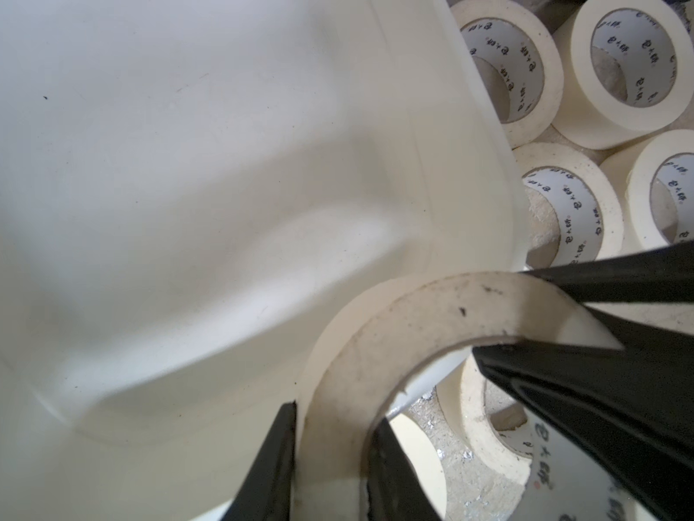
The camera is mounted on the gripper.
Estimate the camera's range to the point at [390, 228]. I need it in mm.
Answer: around 238 millimetres
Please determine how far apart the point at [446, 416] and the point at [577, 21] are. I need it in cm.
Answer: around 31.2 centimetres
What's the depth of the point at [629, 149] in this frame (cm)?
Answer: around 26.1 centimetres
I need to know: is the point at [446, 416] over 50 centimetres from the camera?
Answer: no
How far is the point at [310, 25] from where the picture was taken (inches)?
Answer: around 9.4 inches
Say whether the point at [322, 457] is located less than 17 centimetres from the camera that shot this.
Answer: yes
